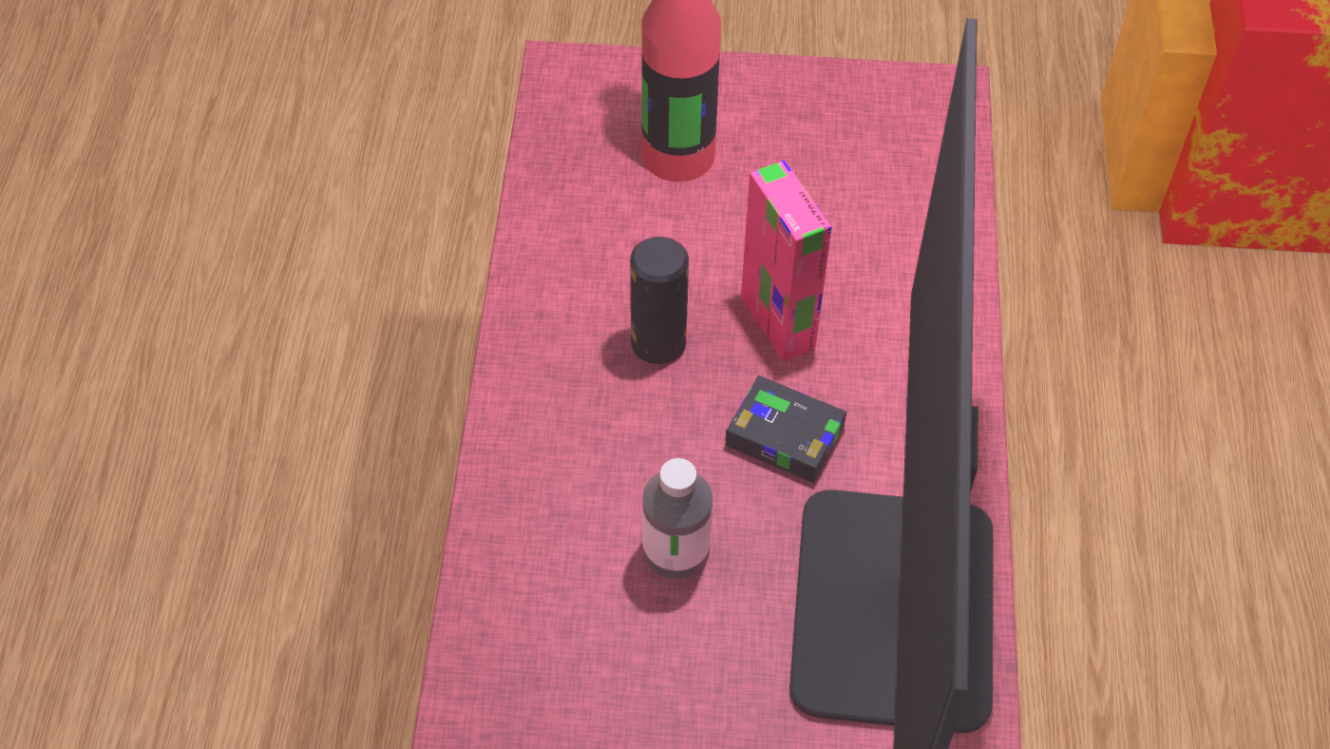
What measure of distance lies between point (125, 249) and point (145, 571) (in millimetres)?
623

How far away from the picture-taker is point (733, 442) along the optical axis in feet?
5.339

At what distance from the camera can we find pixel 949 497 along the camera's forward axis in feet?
3.767

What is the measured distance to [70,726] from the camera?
8.125 ft

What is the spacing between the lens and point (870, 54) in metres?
3.241

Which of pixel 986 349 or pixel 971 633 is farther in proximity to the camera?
pixel 986 349

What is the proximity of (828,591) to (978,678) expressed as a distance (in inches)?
5.78

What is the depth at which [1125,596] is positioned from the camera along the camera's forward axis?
2608 mm

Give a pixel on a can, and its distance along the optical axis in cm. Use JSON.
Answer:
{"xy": [658, 299], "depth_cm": 160.4}

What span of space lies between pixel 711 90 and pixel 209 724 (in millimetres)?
1268

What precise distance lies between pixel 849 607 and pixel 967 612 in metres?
0.478

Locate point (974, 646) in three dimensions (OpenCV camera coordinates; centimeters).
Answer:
(26.4, 23.2, 151.3)

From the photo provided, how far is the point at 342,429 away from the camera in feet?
9.068

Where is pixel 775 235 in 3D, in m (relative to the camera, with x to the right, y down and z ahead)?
(0.099, -0.124, 1.586)

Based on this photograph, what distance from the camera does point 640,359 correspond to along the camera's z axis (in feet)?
5.558

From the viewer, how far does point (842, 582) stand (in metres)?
1.548

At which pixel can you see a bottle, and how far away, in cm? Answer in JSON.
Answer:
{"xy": [676, 520], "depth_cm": 148.4}

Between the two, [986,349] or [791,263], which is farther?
[986,349]

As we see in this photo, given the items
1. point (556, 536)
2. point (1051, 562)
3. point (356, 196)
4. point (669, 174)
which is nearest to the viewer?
point (556, 536)
